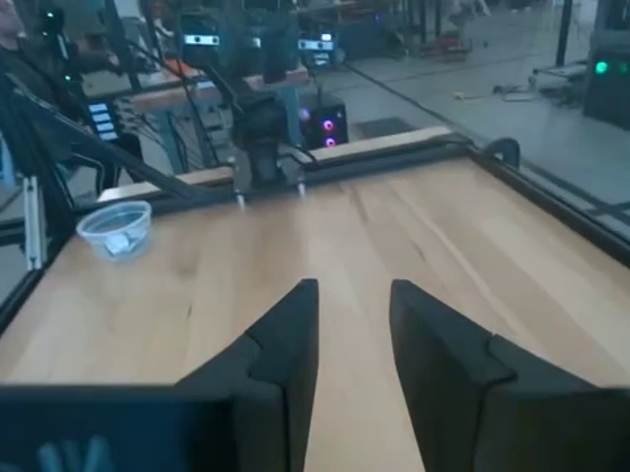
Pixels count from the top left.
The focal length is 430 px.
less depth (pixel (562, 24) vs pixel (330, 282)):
pixel (330, 282)
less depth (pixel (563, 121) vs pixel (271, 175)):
pixel (271, 175)
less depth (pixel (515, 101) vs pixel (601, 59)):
pixel (601, 59)
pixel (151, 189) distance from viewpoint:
0.9 metres
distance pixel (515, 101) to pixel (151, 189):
3.7 metres
